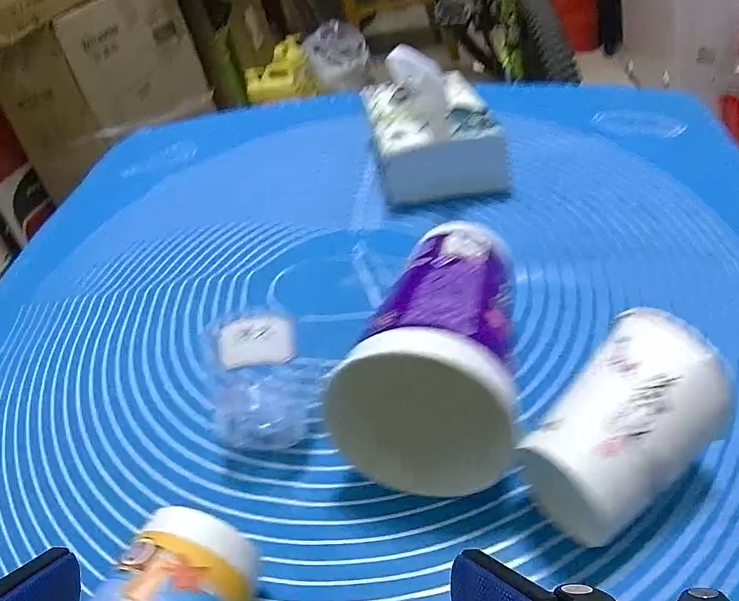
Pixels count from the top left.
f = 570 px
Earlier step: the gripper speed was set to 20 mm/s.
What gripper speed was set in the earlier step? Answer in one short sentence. The gripper speed was set to 20 mm/s.
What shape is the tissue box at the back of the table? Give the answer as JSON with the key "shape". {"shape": "rectangular"}
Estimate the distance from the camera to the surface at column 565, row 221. 382 mm.
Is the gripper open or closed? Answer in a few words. It is open
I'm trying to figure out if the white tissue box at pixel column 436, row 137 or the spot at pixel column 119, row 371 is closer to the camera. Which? The spot at pixel column 119, row 371.
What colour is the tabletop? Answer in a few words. Blue with pale lines
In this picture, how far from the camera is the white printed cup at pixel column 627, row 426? 192 mm.
